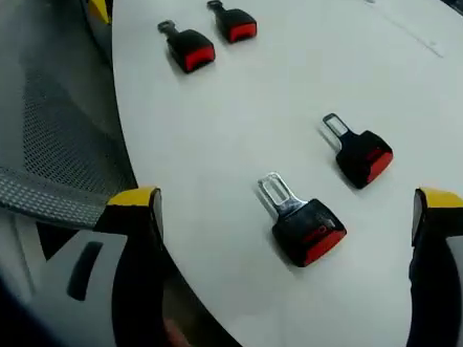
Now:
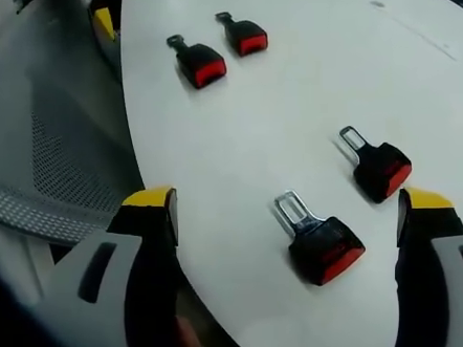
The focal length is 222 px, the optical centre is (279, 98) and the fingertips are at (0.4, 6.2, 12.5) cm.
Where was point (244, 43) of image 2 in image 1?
[234, 30]
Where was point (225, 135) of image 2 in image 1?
[212, 118]
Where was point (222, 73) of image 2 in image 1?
[211, 59]
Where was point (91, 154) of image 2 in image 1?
[81, 135]
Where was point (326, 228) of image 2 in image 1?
[308, 209]
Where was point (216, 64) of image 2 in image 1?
[205, 50]
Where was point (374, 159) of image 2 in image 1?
[356, 146]
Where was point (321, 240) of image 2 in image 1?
[304, 221]
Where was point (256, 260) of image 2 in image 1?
[239, 242]
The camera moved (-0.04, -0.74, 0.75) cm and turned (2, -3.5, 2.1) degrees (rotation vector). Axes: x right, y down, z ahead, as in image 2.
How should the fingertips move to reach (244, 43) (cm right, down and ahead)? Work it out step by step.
Same point in image 1: (234, 30)
Lens distortion: small
With the camera's turn undone = (234, 30) rotated by (-2, 3.5, -2.1) degrees = (246, 40)
Parallax in y = 40 - 43 = -3 px, too small to triangulate
Estimated depth ~ 32.5 cm
Right of the camera ~ -5.2 cm
Down from the camera ~ -8.2 cm
From the fingertips = (right, down, depth) - fingertips = (-5.2, -8.2, 32.5) - (0.4, 6.2, 12.5) = (-5.6, -14.4, 20.0) cm
Between the fingers? no
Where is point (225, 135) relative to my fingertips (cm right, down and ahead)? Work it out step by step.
Same point in image 1: (212, 118)
Lens distortion: small
With the camera's turn undone = (212, 118) rotated by (-2, 3.5, -2.1) degrees = (227, 128)
Parallax in y = 128 - 135 = -7 px, too small to triangulate
Estimated depth ~ 24.3 cm
Right of the camera ~ -6.0 cm
Down from the camera ~ 4.2 cm
From the fingertips = (right, down, depth) - fingertips = (-6.0, 4.2, 24.3) - (0.4, 6.2, 12.5) = (-6.4, -2.0, 11.8) cm
Between the fingers? no
